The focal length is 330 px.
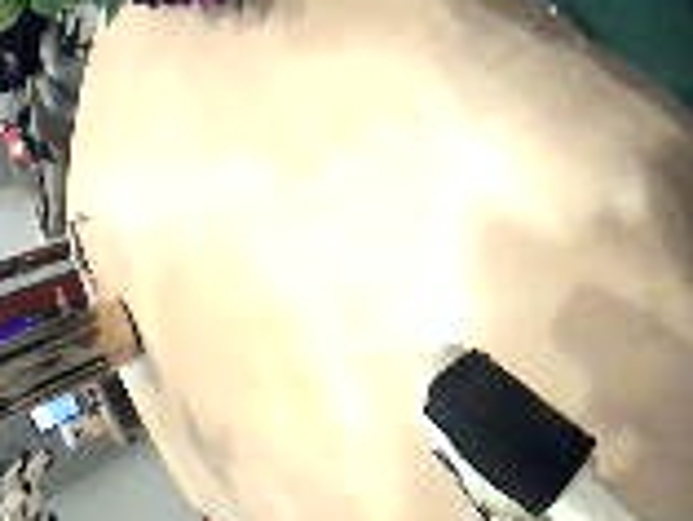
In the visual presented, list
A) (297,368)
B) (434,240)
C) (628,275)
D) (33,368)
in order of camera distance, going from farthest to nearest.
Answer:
1. (33,368)
2. (297,368)
3. (434,240)
4. (628,275)

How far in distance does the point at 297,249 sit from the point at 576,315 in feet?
0.42

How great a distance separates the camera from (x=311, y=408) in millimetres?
205

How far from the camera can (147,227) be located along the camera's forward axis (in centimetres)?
30.3

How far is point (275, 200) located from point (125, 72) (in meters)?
0.26

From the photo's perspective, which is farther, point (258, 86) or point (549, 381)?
point (258, 86)

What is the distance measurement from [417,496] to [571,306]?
0.14m

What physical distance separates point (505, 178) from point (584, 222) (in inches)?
1.17

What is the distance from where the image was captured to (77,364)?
0.35m

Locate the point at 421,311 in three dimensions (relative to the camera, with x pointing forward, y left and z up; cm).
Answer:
(13.9, -3.2, -2.1)

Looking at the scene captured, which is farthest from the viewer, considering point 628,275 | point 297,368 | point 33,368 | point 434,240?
point 33,368

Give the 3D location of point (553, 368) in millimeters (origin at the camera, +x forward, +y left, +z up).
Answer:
(112, -79, -39)

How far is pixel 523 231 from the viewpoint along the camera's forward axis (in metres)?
0.11

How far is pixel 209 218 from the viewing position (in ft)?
0.72

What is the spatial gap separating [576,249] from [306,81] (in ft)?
0.42

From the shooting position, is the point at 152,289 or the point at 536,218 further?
the point at 152,289

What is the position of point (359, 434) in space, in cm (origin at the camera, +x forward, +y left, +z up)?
(18.4, -0.9, -10.3)

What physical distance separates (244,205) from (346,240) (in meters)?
0.07

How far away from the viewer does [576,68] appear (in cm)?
8.4

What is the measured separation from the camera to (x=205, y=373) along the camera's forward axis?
11.79 inches

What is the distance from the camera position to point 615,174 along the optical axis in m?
0.09

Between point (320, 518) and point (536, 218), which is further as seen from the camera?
point (320, 518)

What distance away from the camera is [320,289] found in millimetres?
171
